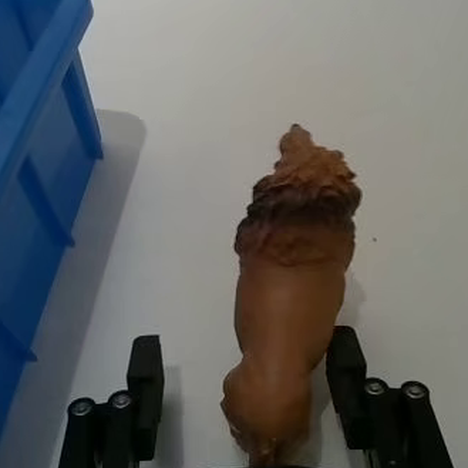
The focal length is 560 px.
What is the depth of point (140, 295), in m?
0.206
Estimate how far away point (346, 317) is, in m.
0.197
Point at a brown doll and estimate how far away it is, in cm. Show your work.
Pixel: (296, 275)
Edges: (236, 287), (340, 309)
Span in the image = √((340 - 236)² + (309 - 287)²) = 106 px
Actual span ≈ 3.0 cm
Depth = focal length · actual span / span in the image = 560 · 3.0 / 106 = 15.8 cm
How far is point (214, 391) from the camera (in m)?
0.182
